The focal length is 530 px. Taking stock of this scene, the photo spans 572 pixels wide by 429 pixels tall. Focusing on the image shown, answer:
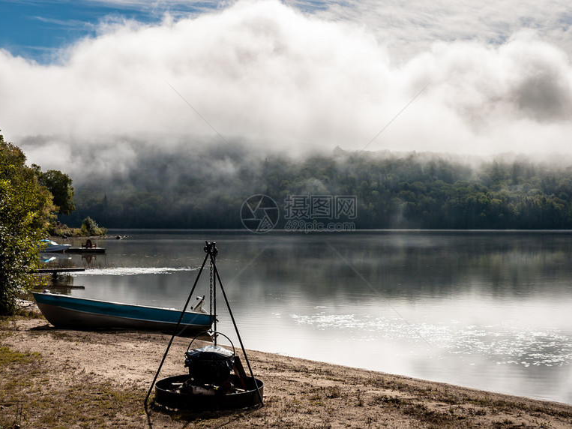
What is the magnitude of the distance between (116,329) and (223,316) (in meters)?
9.92

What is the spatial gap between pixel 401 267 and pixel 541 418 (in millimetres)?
65610

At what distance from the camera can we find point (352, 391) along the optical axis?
1593cm

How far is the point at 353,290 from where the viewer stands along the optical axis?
52.0m

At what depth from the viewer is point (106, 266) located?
7363 centimetres

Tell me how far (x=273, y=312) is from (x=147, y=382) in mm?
23586

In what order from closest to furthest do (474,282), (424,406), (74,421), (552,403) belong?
(74,421) < (424,406) < (552,403) < (474,282)

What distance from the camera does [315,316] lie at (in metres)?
37.3

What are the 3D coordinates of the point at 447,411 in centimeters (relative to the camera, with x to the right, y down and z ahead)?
(431, 526, 1412)

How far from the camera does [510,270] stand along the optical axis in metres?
75.1

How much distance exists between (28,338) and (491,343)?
2254 cm

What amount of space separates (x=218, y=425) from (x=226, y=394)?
1277 mm

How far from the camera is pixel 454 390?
17.9 metres

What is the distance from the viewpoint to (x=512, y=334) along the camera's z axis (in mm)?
31238

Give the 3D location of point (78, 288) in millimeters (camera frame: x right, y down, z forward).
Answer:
(-19262, 6863, 49930)

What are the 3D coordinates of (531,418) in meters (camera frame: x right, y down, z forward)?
(6.58, 5.47, 14.08)

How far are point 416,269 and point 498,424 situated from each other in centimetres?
6342

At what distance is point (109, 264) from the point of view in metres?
77.5

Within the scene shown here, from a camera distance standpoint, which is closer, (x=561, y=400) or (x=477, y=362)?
(x=561, y=400)

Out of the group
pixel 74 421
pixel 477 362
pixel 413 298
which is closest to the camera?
pixel 74 421

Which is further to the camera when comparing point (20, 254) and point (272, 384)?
point (20, 254)

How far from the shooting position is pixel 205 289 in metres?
53.9

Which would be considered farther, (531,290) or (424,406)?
(531,290)
